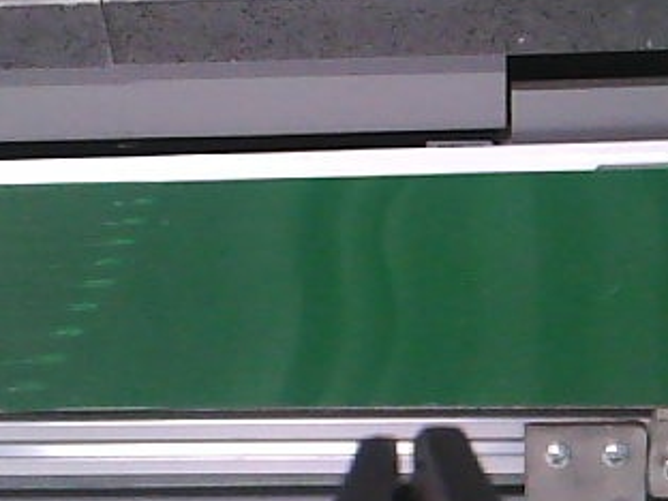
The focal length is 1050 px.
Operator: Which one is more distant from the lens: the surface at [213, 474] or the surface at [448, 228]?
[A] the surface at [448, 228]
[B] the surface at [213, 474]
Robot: A
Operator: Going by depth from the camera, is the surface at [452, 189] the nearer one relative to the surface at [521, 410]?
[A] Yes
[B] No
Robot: B
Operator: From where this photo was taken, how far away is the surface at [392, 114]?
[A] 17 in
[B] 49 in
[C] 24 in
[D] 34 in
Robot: C
